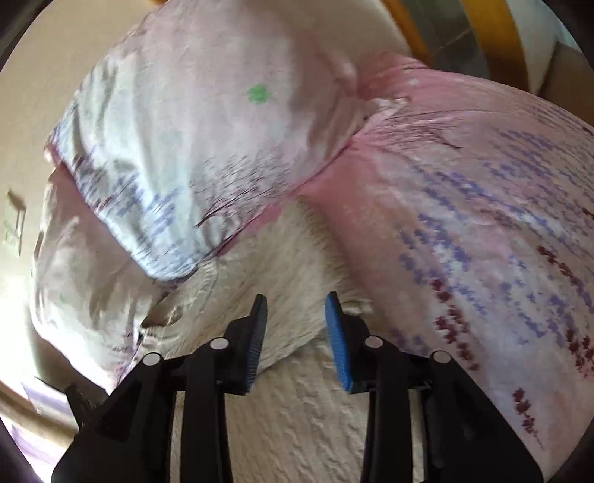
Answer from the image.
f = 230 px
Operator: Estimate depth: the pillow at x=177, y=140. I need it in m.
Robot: 0.219m.
